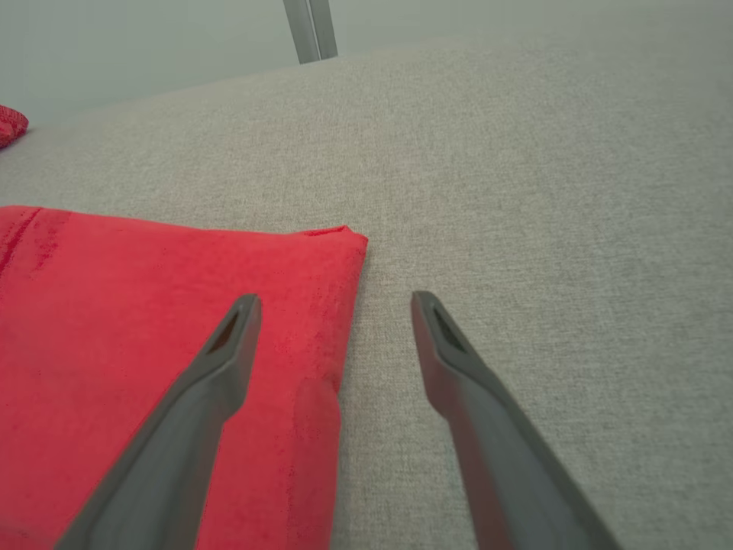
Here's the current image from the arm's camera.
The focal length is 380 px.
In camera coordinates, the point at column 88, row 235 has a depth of 182mm.
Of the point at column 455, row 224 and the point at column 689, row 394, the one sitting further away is the point at column 455, row 224.
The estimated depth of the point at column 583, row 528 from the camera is 56mm.
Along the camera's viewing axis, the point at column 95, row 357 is 148mm out.
